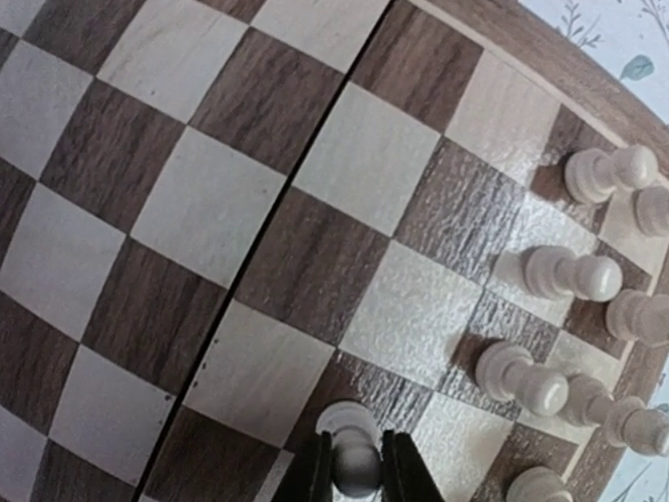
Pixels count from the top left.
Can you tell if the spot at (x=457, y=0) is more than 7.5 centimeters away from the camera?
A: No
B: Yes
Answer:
B
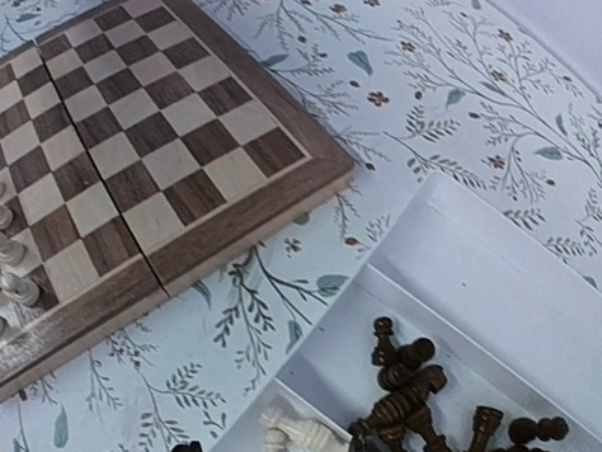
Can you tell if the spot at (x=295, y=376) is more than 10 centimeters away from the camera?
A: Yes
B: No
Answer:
A
